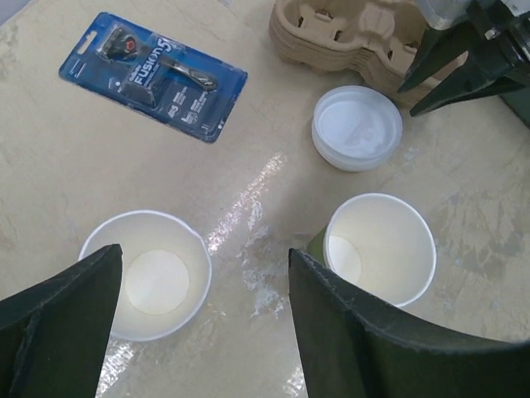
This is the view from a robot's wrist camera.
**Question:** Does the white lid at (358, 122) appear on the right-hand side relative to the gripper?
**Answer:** yep

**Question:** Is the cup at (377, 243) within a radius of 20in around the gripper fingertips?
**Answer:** yep

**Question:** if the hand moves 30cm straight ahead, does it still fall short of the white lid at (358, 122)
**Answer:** nope

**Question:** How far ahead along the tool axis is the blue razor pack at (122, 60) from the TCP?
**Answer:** roughly 32cm

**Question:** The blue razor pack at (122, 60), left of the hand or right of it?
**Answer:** left

